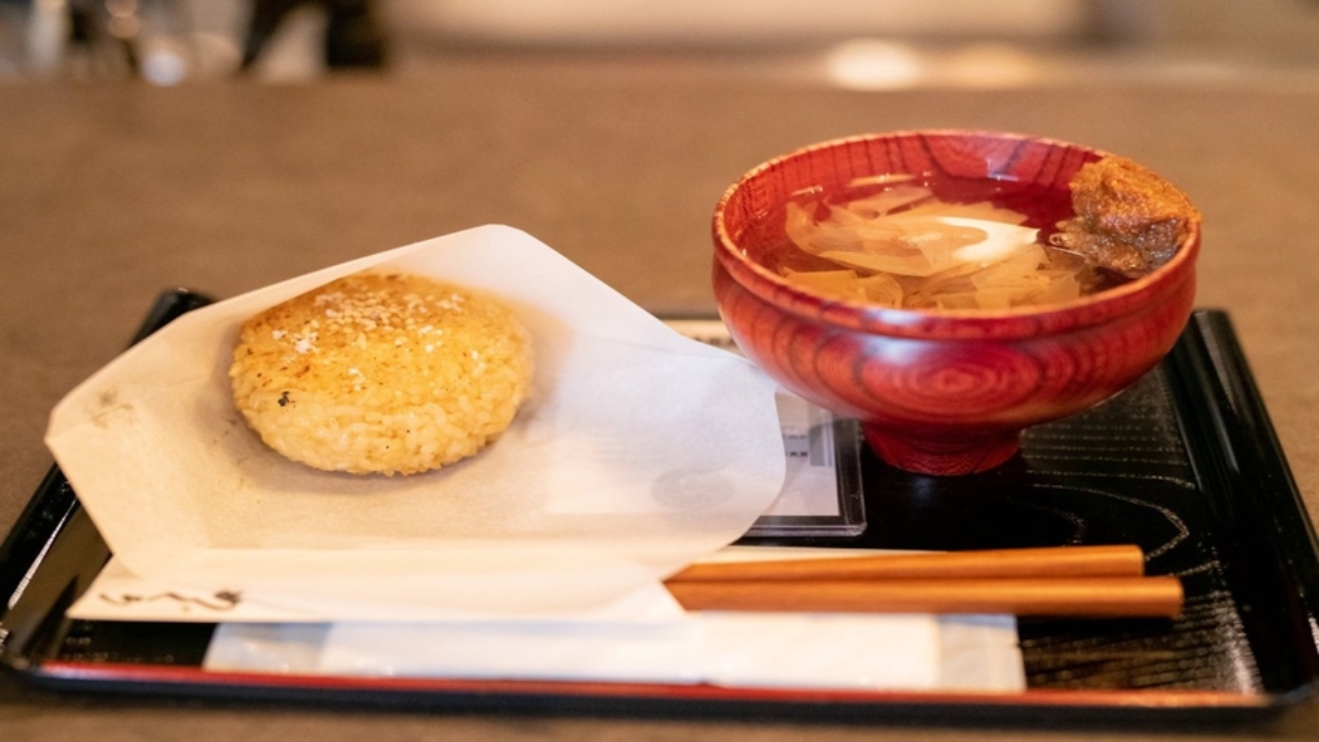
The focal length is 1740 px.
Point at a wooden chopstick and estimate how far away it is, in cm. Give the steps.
Position in the image: (938, 584)
Edges: (665, 584), (1179, 584)
Size in pixels = 1179 - 665 = 514 px
Real size ~ 11.5 cm
Distance = focal length * real size / size in pixels = 1740 * 11.5 / 514 = 38.9 cm
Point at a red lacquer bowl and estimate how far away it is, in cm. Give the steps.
Position in the image: (920, 350)
Edges: (714, 265), (1157, 359)
Size in pixels = sqrt((1157 - 714)**2 + (359 - 265)**2) = 453 px
Real size ~ 10.3 cm
Distance = focal length * real size / size in pixels = 1740 * 10.3 / 453 = 39.6 cm
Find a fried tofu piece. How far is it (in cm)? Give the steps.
Position in the image: (1124, 218)
Edges: (1073, 210), (1197, 222)
Size in pixels = sqrt((1197 - 1073)**2 + (222 - 210)**2) = 125 px
Real size ~ 3.0 cm
Distance = focal length * real size / size in pixels = 1740 * 3.0 / 125 = 41.8 cm
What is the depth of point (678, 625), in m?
0.381
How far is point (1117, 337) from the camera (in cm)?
38.7
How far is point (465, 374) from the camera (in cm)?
45.0
